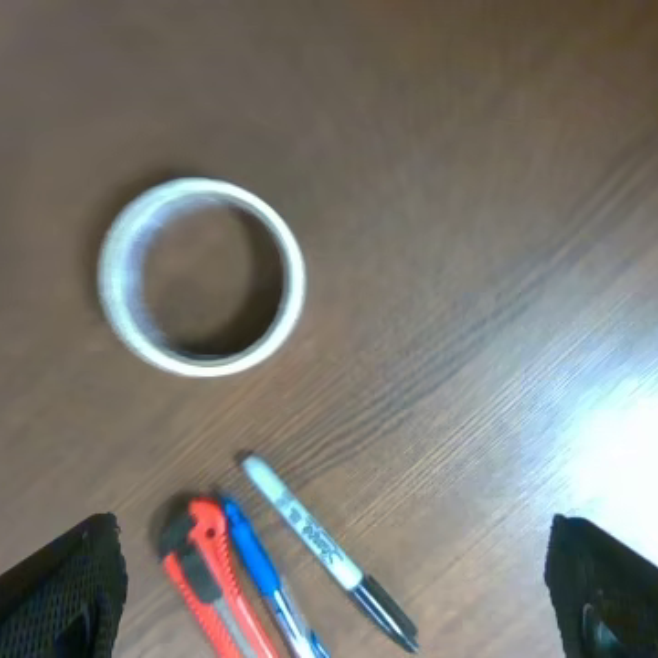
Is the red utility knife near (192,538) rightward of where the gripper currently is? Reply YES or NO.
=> NO
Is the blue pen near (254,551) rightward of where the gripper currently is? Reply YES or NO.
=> NO
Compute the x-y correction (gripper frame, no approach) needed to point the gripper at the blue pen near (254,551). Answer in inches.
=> left by 1.8 inches, down by 6.3 inches
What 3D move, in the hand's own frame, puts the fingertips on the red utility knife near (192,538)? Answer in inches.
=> left by 3.0 inches, down by 6.1 inches, forward by 6.3 inches
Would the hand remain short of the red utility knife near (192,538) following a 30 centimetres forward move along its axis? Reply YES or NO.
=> NO
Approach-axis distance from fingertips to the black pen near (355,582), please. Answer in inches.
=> 6.0 inches
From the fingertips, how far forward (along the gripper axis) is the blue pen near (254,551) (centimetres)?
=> 15.7 centimetres
